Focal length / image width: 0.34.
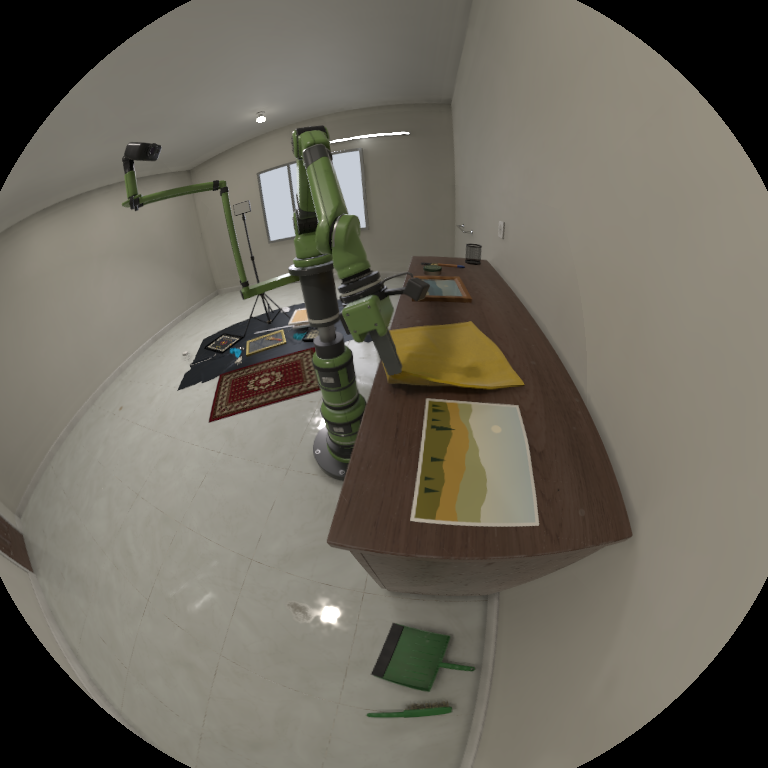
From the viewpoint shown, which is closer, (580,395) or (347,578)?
(580,395)

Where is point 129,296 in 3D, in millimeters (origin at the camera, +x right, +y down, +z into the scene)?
(-3580, -1231, 2228)

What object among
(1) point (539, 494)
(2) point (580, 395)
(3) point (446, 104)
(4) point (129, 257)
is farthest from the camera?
(4) point (129, 257)

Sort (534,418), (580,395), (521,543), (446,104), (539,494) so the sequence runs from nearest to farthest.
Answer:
(521,543) → (539,494) → (534,418) → (580,395) → (446,104)

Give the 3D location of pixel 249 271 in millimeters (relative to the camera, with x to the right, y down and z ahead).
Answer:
(-2332, -1951, 3783)

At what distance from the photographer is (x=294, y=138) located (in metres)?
0.30

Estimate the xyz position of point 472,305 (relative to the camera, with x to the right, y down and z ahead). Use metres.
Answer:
(0.271, -0.240, 0.738)

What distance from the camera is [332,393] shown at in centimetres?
99.1

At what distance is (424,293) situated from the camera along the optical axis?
324 millimetres

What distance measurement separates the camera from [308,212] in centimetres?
55.6

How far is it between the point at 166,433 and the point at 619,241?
2432 millimetres

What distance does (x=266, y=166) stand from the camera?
2584 millimetres

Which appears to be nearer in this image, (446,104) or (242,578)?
(242,578)

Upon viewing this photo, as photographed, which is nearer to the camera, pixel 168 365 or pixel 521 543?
pixel 521 543

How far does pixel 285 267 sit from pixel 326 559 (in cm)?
405.7

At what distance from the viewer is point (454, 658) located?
524 mm

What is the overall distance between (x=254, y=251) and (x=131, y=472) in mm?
3720

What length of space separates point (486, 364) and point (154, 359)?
368.0 centimetres

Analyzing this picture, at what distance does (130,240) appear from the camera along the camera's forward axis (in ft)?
6.45

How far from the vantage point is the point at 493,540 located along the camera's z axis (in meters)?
0.24

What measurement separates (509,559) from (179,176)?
555.6cm

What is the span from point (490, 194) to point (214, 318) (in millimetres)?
3636

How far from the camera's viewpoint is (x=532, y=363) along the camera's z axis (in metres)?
0.50
